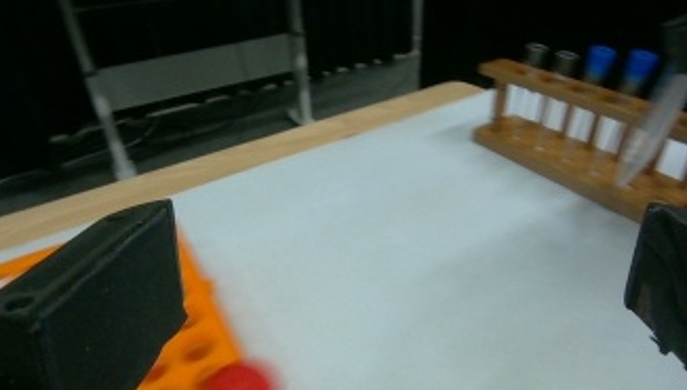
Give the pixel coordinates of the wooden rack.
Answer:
[612, 148]

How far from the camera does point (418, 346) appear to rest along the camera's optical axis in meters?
0.277

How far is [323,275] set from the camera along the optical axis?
1.094 feet

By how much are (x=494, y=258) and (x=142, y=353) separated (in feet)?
1.006

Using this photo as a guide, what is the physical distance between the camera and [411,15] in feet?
8.764

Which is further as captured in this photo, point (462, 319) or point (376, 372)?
point (462, 319)

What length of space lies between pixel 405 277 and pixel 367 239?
51mm

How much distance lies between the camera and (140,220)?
0.247ft

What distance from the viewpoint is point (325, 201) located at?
414mm

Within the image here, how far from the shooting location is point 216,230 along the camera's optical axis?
38.5cm

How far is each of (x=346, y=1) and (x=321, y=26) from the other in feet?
0.633

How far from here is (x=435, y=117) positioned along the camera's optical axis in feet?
1.834

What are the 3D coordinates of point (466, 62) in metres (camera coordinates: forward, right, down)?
(1.425, 0.388, -0.417)

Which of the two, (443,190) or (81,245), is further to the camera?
(443,190)

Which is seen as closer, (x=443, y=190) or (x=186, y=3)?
(x=443, y=190)

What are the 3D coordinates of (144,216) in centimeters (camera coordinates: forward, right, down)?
(7.7, -3.3, 0.4)

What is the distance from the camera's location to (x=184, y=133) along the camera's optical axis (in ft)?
6.499

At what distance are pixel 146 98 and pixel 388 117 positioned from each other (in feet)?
4.352
